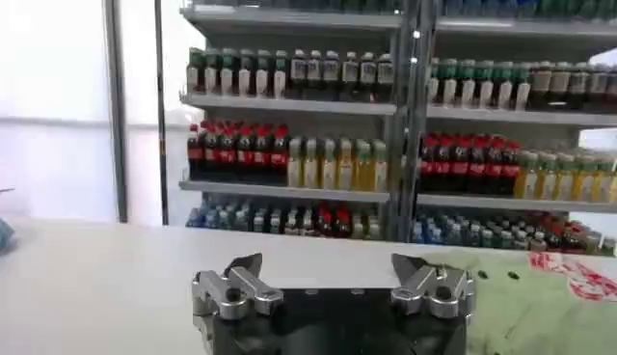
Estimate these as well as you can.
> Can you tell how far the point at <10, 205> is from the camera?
That's 81.9 in.
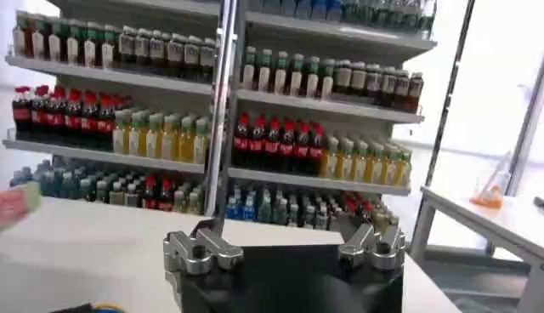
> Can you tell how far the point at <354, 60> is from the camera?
That's 61.8 in.
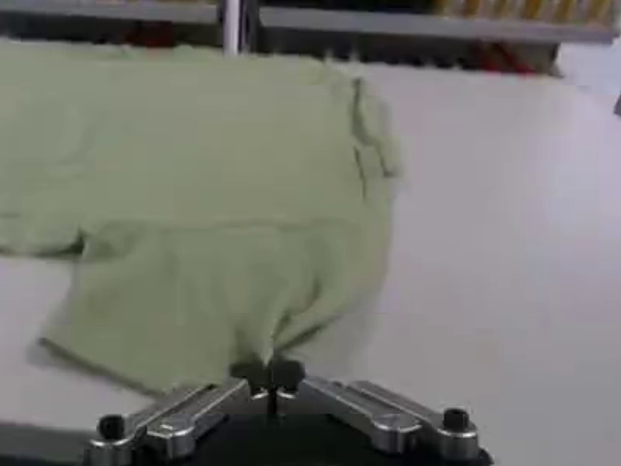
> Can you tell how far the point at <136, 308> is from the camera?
That's 12.0 in.
